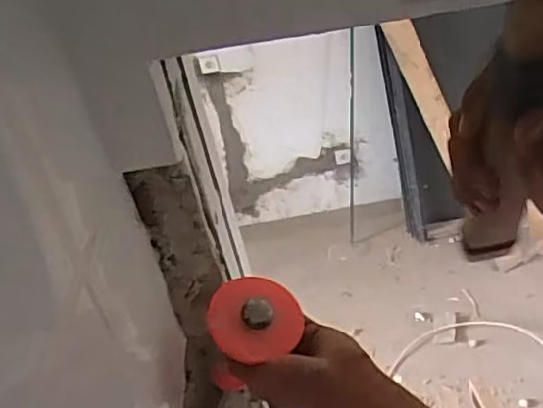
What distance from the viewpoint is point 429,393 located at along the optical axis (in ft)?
9.049

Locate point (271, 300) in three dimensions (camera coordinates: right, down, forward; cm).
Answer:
(0.4, 7.8, 54.0)

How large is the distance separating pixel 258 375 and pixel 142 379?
0.128 meters

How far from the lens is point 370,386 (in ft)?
1.526

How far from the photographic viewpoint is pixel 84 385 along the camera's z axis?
1.851 feet

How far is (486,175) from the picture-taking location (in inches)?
13.01

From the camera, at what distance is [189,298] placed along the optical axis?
22.18 inches

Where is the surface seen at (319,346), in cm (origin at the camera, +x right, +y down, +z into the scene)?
(4.2, 11.2, 52.0)

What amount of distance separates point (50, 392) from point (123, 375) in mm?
54

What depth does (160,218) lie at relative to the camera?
53.4 cm

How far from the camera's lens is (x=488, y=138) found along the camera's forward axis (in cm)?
32.2

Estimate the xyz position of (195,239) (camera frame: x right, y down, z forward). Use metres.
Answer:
(-0.059, 0.027, 0.546)

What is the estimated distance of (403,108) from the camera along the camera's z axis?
2.858 meters

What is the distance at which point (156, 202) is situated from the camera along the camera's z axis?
0.525 m
